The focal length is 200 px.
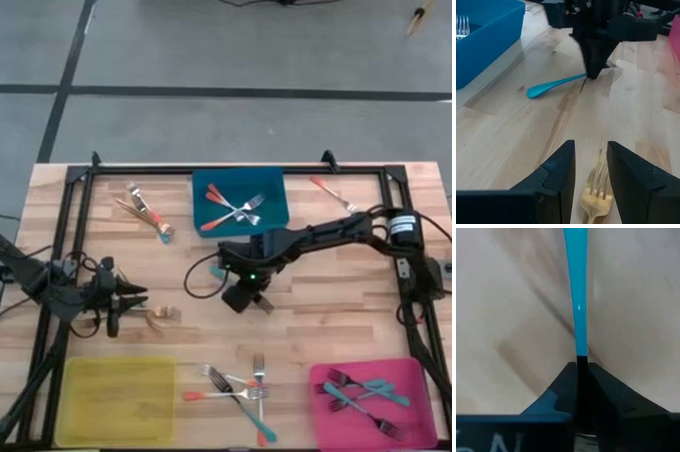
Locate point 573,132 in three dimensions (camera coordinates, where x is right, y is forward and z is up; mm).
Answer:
(7, 249, -26)

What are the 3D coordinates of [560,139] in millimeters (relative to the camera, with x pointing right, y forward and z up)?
(-9, 237, -32)

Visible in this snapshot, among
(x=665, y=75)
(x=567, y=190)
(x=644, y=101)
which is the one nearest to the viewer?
(x=567, y=190)

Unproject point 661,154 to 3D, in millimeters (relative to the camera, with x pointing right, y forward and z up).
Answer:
(115, 242, -52)

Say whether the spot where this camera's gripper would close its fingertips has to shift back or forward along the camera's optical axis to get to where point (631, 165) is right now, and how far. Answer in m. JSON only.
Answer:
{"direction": "back", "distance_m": 0.034}

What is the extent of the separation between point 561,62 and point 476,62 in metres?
0.154

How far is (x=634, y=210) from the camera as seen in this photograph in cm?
7.0

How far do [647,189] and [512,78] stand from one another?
11.53 inches

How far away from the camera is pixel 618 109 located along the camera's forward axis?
0.297 m

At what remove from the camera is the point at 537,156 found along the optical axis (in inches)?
8.41

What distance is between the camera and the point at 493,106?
0.864 ft

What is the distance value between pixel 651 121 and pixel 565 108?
0.126m

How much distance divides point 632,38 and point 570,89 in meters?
0.120

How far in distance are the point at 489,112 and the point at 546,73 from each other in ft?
0.427

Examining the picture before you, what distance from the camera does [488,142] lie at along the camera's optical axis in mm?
219

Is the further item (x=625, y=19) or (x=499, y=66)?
(x=499, y=66)

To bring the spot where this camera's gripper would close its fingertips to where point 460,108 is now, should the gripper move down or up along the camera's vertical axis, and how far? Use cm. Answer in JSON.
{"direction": "up", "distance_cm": 2.4}

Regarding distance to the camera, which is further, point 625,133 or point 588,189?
point 625,133

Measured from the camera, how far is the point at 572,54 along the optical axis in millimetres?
420

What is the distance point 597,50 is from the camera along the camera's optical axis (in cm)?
31.0

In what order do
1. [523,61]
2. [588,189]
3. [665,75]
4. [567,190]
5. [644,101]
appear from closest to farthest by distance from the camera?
[567,190]
[588,189]
[644,101]
[523,61]
[665,75]

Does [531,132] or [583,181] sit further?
[531,132]

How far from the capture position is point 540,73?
0.342 meters

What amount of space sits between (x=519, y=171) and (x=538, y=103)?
0.109 m

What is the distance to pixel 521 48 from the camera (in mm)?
404

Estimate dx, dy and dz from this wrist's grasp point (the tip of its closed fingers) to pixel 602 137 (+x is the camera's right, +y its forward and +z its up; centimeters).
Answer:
(3.0, 14.0, -1.1)

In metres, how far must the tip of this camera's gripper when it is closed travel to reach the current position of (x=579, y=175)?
0.105
